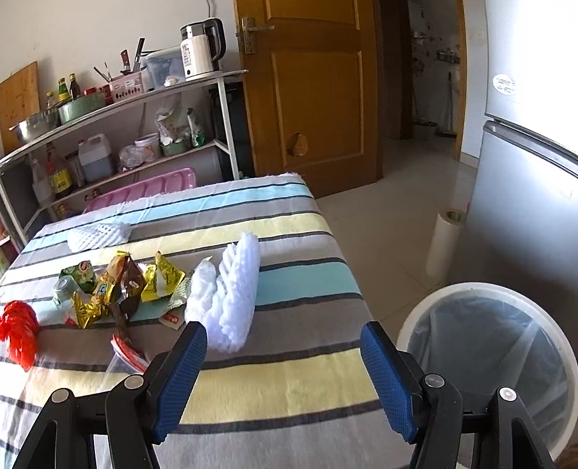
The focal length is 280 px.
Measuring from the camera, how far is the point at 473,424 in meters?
0.053

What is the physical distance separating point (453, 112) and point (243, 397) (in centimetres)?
393.3

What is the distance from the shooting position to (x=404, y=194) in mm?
1530

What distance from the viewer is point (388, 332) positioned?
759mm

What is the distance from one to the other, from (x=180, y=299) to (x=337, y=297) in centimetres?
13.7

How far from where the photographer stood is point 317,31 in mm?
1044

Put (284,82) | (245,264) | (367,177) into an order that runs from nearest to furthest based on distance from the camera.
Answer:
(245,264)
(284,82)
(367,177)

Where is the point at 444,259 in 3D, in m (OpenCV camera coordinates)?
(0.551, 0.079, 0.856)

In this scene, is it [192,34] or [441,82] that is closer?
[192,34]

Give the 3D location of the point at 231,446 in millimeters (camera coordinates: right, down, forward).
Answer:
(-35, 129, 128)

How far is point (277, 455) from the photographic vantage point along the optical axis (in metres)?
0.123

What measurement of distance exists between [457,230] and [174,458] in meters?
0.923

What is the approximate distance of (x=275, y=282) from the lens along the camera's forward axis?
253 millimetres

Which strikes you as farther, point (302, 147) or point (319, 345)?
point (302, 147)

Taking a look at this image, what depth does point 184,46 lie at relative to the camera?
0.789m

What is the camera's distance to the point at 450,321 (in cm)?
28.4

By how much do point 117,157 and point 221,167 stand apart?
1.855ft

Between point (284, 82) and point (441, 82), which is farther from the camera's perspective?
point (441, 82)

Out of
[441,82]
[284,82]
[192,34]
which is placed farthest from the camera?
[441,82]

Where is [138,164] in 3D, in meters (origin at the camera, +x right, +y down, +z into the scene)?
(-0.709, -0.345, 1.136)

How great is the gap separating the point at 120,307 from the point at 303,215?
24.2 centimetres

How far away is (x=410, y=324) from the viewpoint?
0.804ft

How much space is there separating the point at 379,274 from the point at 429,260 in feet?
0.662
